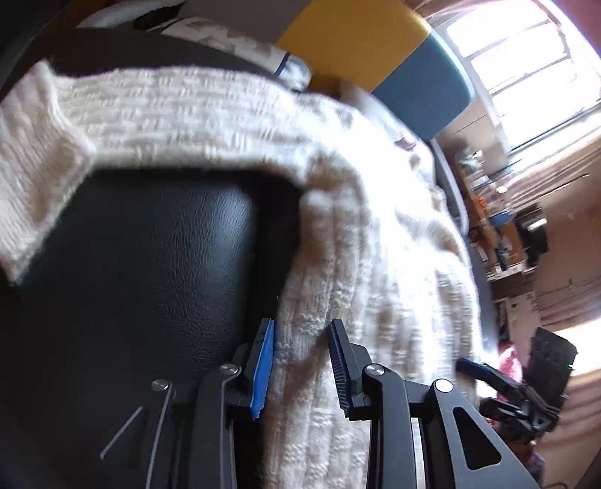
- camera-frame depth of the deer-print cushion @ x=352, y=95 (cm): not in the image
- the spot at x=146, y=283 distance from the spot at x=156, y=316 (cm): 2.0
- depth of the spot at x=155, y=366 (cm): 9.8
